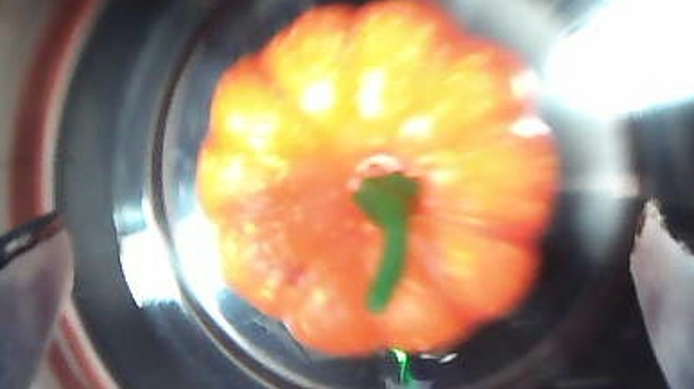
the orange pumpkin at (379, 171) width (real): 0.07 m
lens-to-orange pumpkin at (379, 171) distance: 0.16 m
